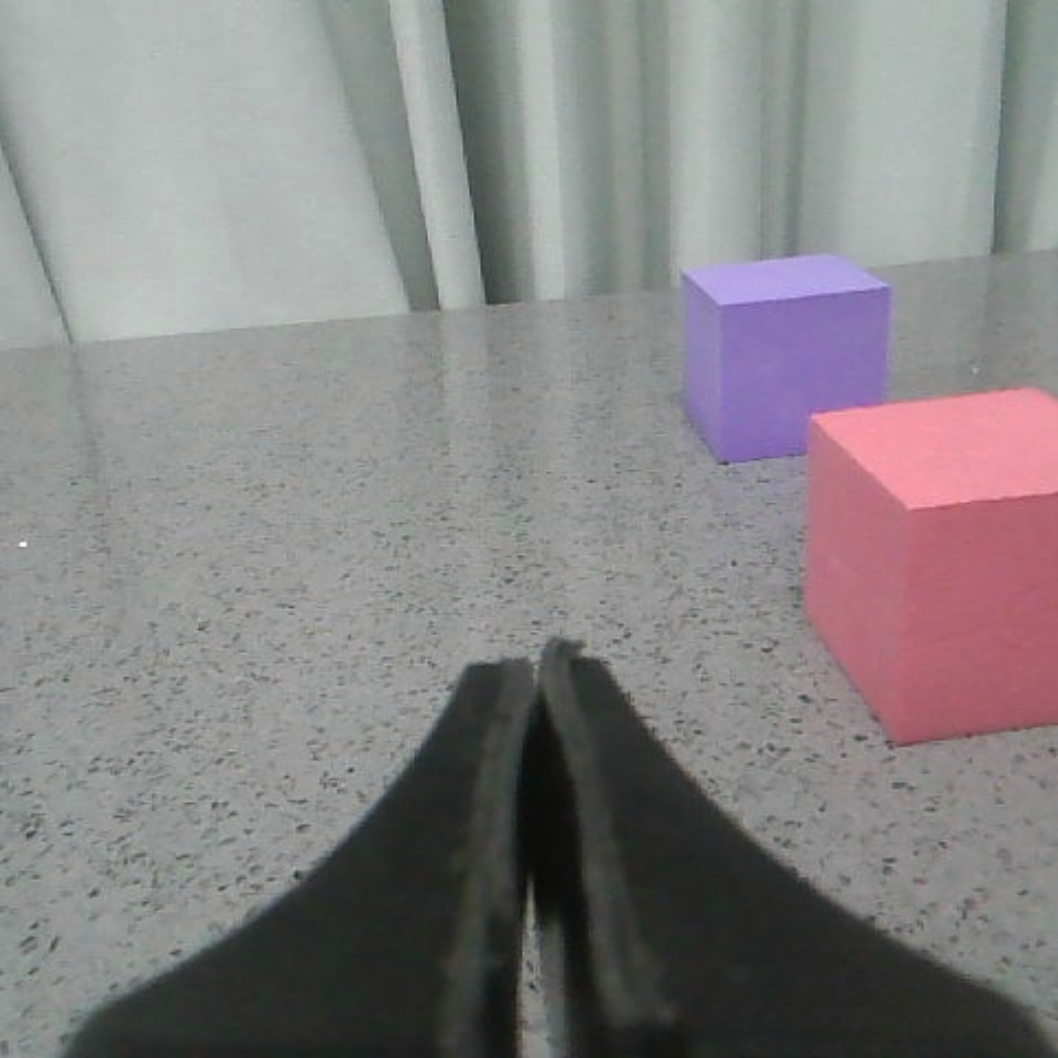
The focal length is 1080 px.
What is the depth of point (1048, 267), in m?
0.612
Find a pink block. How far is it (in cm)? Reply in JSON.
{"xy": [997, 538], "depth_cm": 22.5}
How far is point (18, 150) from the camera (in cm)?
58.9
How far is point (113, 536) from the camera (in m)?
0.381
